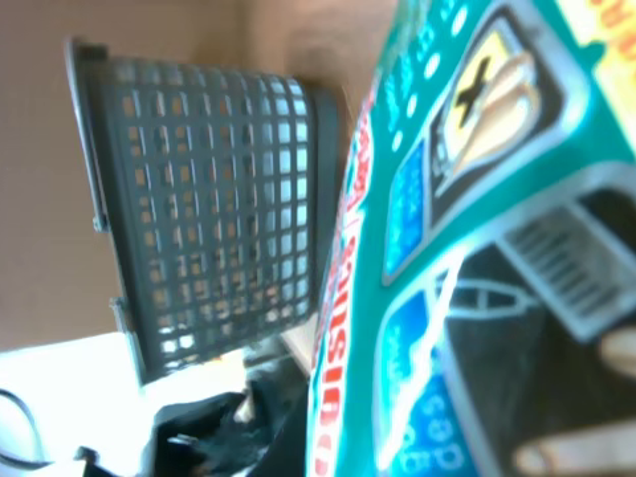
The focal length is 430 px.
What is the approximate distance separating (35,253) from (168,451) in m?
0.706

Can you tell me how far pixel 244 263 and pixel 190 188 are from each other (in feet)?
0.379

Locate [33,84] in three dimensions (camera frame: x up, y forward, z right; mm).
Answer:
(282, 808, -518)

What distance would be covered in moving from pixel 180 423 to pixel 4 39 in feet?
2.566

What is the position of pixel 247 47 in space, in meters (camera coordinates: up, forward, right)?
(0.373, 0.842, -0.137)

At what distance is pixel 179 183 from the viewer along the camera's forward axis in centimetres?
46.0

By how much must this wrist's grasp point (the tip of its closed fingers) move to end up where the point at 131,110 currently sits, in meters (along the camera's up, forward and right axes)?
(0.157, 0.326, -0.183)

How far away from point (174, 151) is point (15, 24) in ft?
1.891

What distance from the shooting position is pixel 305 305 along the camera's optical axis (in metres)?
0.609

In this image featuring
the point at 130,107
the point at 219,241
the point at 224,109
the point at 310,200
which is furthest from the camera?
the point at 310,200

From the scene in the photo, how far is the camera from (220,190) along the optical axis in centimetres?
48.5

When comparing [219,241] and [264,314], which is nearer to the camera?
[219,241]

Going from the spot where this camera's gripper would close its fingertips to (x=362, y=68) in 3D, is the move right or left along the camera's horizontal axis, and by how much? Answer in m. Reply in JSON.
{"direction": "right", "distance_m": 0.043}

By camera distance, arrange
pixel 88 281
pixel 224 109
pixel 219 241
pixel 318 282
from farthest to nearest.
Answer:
1. pixel 88 281
2. pixel 318 282
3. pixel 219 241
4. pixel 224 109

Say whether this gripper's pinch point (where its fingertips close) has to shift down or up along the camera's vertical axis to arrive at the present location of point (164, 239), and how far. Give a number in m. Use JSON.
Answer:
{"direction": "up", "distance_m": 0.034}

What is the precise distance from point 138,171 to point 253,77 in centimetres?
16.7

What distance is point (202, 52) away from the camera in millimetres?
880

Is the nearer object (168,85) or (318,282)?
(168,85)

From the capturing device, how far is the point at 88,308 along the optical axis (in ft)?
3.120

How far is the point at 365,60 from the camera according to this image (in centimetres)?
44.8

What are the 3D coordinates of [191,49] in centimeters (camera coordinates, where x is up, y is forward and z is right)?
(38.0, 87.4, -25.3)

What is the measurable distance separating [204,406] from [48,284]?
28.33 inches

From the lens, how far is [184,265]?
0.493 m

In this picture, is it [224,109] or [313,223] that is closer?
[224,109]

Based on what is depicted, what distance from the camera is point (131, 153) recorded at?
1.405ft

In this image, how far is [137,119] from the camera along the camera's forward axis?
42.5 cm

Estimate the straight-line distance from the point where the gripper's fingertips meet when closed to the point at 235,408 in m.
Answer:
0.307
